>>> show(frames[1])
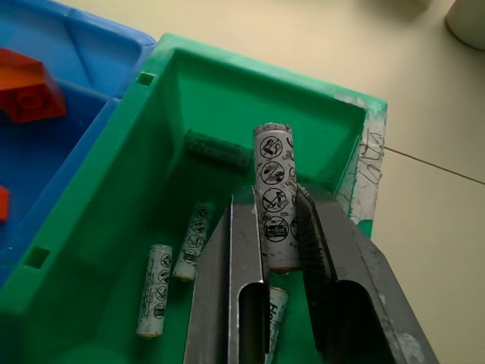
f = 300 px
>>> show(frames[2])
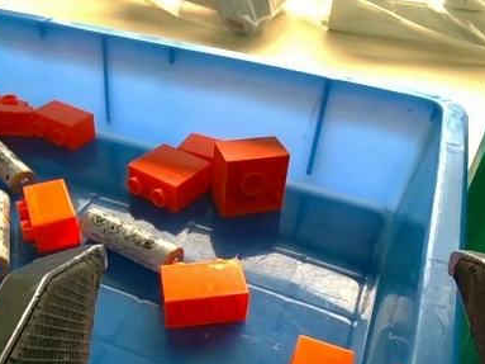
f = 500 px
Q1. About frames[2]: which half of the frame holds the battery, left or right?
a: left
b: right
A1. a

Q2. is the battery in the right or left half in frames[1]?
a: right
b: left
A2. b

